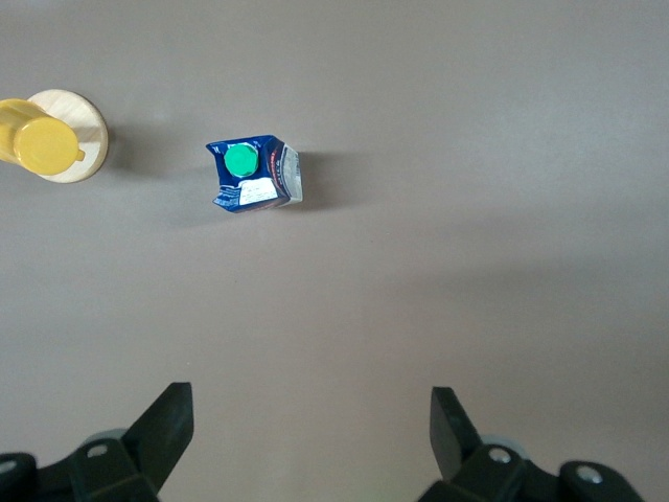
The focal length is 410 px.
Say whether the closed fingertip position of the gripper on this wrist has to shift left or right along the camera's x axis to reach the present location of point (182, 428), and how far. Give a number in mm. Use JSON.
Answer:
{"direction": "left", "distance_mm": 45}

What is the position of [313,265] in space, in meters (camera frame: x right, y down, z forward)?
(-0.038, 0.015, 0.617)

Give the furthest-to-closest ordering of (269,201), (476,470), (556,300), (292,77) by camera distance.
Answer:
(556,300) > (292,77) > (269,201) > (476,470)

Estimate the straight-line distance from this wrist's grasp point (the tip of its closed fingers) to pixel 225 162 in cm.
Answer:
30.3

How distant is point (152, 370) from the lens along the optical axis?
2.115 feet

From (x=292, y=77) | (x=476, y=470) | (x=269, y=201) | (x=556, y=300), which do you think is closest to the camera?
(x=476, y=470)

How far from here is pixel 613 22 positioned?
1.844 feet

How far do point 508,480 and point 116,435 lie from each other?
0.351 feet

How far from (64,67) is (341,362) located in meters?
0.597

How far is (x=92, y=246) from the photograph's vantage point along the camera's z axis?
61.7 centimetres

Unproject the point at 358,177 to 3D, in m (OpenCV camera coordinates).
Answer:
(0.030, -0.115, 0.597)

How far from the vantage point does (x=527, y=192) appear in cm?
59.7

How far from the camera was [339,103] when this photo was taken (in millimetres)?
582

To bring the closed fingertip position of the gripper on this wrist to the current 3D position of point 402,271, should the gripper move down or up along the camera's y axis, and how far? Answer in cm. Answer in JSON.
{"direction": "up", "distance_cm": 3.8}

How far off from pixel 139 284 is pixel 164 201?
137 millimetres

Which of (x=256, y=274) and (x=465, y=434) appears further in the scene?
(x=256, y=274)

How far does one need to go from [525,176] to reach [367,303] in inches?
11.85

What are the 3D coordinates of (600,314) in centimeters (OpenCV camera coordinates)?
(40.7, 9.1, 62.2)

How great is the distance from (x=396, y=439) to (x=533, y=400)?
228 mm

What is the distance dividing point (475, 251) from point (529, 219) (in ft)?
0.305

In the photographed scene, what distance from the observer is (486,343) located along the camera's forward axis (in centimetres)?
63.1

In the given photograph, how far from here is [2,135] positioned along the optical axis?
434 millimetres

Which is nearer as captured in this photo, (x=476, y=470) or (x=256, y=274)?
(x=476, y=470)

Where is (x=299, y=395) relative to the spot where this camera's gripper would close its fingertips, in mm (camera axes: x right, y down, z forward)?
(-51, 162, 483)

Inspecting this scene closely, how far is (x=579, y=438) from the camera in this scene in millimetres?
652

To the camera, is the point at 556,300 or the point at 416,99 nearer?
the point at 416,99

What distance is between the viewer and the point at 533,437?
65.3 centimetres
